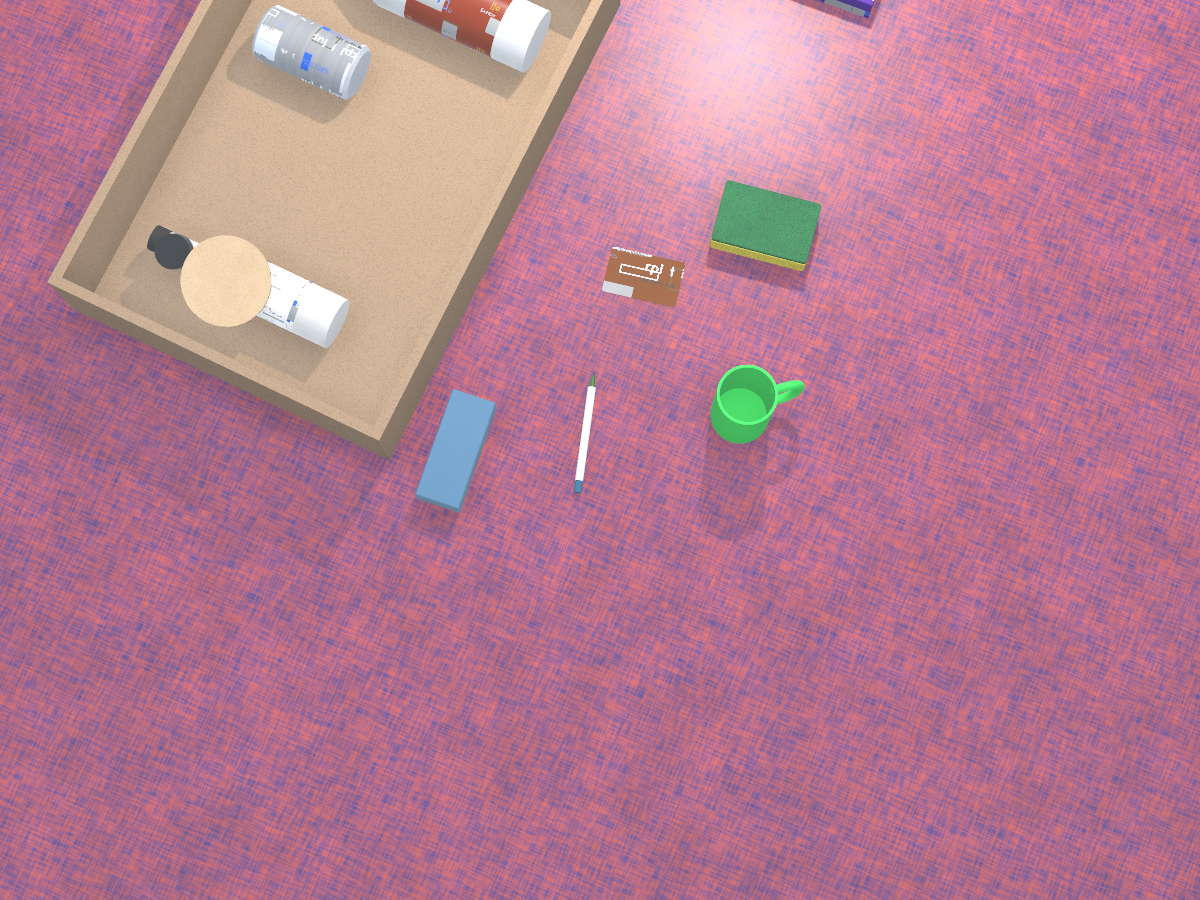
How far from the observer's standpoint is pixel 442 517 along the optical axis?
2.281 metres

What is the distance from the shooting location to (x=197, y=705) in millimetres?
2242

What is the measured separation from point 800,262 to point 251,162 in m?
0.639

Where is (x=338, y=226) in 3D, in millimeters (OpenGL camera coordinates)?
(-299, 255, -2337)

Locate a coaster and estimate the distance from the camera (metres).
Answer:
(226, 281), 2.258 metres

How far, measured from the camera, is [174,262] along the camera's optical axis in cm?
226.7

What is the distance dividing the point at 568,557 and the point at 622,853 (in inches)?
12.93

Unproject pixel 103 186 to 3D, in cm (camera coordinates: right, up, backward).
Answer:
(-54.0, 28.6, -222.2)

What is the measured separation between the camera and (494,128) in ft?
7.740

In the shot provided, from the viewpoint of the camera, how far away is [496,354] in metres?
2.315

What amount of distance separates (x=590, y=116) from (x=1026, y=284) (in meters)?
0.536

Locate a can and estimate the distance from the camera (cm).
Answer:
(311,52), 230.6 cm

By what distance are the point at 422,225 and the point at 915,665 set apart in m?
0.745

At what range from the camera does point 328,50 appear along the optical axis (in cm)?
230.5

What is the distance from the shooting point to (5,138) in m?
2.356

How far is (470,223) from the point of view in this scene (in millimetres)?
2339
